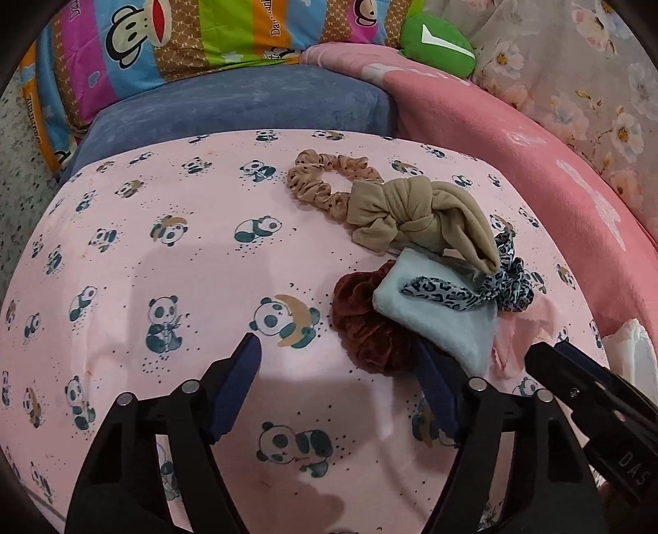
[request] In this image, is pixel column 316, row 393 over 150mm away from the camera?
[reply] no
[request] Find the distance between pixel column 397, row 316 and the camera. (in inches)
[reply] ~3.9in
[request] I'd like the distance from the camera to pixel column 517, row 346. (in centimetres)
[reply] ~13.0cm
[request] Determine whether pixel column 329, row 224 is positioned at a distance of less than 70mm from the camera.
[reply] no
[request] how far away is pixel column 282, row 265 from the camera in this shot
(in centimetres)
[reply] ~14.8cm
